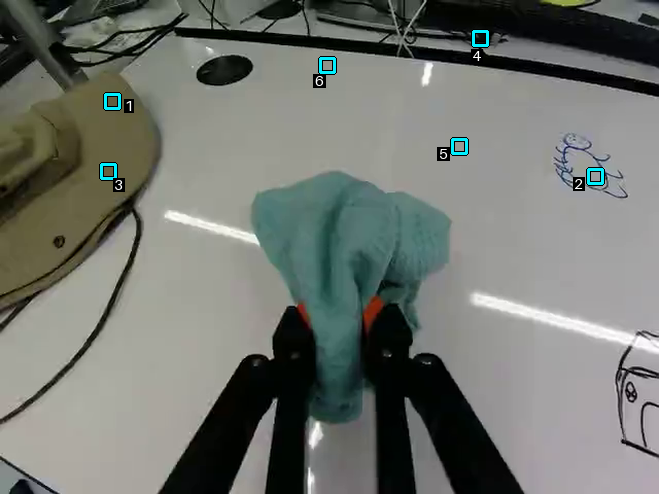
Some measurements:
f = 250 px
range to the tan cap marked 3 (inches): 10
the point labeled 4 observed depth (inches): 15
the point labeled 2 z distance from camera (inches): 10
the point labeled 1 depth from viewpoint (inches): 11
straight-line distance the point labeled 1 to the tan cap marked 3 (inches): 4
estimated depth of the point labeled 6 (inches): 15
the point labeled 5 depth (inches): 11
